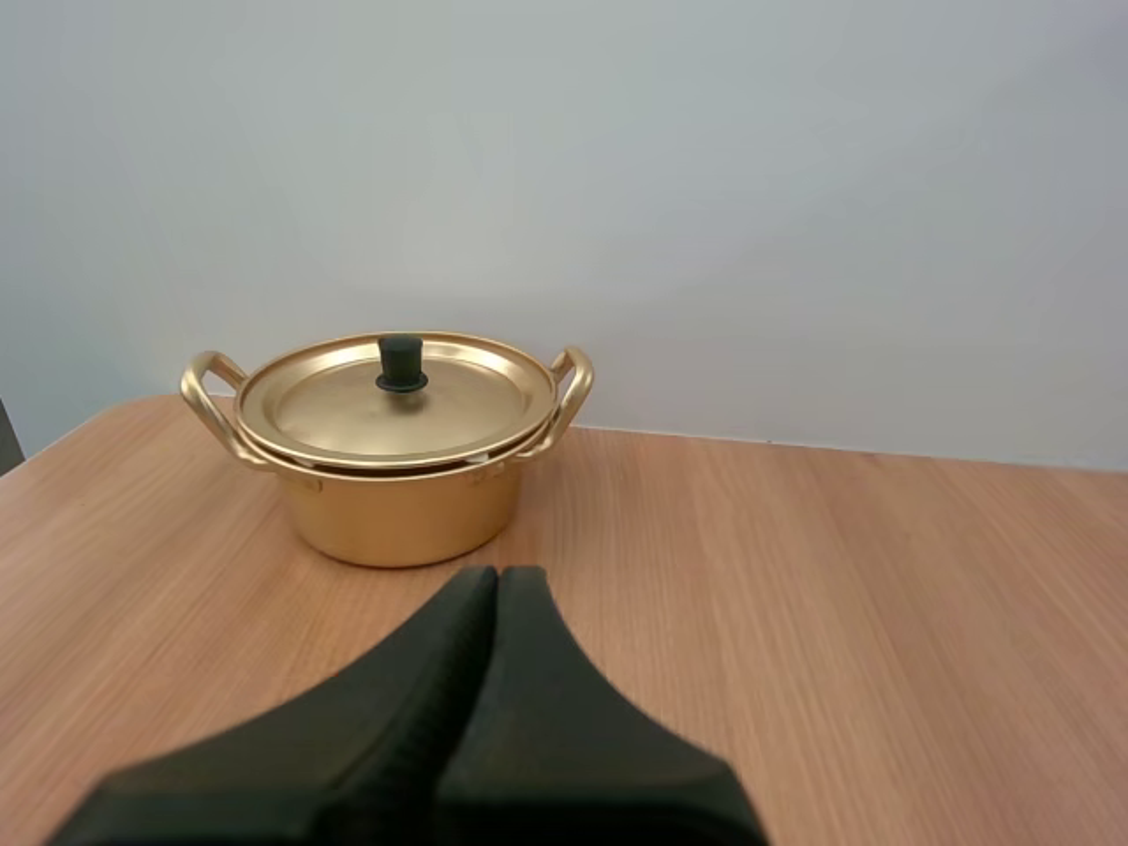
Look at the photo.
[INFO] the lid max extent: 0.161 m
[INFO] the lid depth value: 0.362 m
